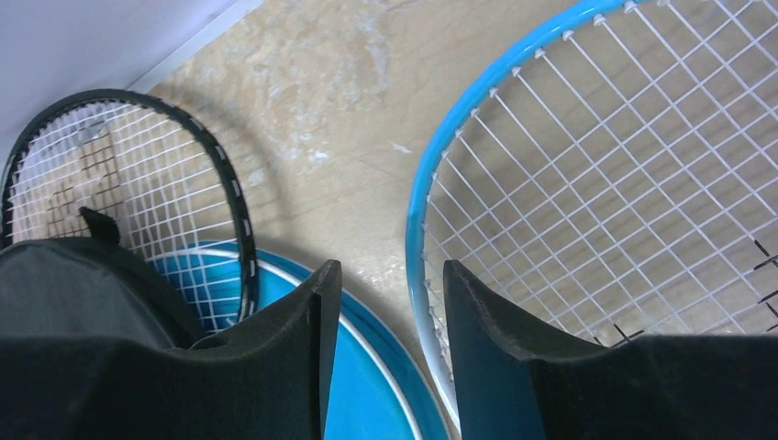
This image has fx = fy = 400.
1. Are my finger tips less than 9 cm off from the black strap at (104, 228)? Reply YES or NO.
NO
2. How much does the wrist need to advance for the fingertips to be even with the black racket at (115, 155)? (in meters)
0.103
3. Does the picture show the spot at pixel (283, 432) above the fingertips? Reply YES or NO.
NO
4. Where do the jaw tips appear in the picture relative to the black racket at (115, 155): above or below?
below
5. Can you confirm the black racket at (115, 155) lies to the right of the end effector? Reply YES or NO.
NO
